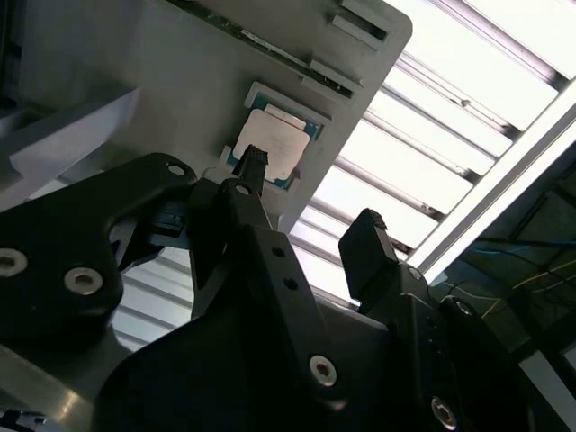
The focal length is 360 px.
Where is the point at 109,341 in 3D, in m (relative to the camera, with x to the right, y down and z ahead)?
(-0.032, 0.023, 0.064)

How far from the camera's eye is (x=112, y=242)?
0.265ft

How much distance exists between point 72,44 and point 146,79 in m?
0.049

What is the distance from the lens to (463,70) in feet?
0.760

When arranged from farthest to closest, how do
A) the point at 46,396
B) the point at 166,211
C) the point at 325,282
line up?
the point at 325,282 → the point at 166,211 → the point at 46,396

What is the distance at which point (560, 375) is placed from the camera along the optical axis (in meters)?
1.062

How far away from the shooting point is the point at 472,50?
0.225m

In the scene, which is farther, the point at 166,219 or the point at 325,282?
the point at 325,282

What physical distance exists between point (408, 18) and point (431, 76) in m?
0.041

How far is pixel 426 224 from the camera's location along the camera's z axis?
292 millimetres

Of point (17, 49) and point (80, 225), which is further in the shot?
point (17, 49)

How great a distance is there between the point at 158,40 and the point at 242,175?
0.145 meters

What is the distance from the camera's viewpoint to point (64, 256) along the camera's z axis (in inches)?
2.59

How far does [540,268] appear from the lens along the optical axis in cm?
127.3

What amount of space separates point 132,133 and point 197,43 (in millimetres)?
80

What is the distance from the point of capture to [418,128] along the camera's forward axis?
9.93 inches

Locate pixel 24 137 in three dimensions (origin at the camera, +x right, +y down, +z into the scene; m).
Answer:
(-0.112, -0.033, 0.150)

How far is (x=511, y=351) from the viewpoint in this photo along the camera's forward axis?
154.5 centimetres

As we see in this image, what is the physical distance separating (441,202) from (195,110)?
19.8cm

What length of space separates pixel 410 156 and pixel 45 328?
0.826 ft

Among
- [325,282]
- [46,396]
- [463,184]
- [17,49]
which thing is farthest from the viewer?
[325,282]

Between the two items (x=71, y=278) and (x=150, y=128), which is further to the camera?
(x=150, y=128)

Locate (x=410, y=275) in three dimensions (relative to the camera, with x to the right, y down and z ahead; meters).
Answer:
(0.042, 0.021, 0.121)
